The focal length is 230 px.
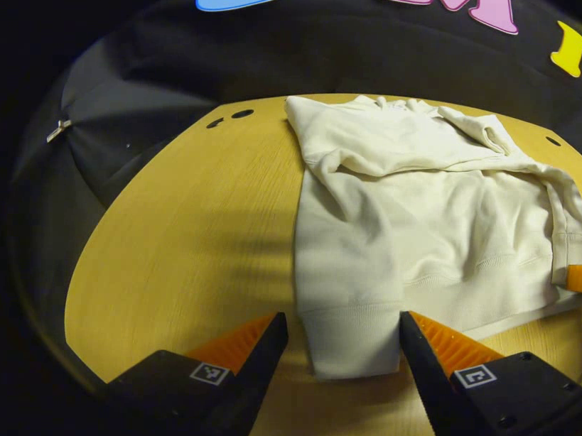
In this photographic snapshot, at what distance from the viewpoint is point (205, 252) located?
19.7cm

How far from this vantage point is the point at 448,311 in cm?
11.0

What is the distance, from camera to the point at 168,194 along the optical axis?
281 mm

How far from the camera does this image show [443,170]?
212 millimetres

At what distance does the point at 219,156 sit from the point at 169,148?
0.178 meters

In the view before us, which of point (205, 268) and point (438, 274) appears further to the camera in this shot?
point (205, 268)

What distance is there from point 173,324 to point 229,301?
5.9cm

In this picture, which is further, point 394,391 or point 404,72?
point 404,72

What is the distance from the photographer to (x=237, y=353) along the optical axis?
0.089 metres

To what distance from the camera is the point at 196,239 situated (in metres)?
0.210

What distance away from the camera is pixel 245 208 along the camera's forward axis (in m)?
0.228

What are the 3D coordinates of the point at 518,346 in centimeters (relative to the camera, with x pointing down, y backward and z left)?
(10.6, -7.0, -14.8)

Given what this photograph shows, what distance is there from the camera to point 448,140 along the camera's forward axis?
0.756 ft

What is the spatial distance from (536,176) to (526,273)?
0.189 meters

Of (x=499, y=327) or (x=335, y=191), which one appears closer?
(x=499, y=327)

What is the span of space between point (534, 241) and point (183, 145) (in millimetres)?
545

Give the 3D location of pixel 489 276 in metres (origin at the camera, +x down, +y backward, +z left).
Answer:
(0.047, -0.108, -0.135)
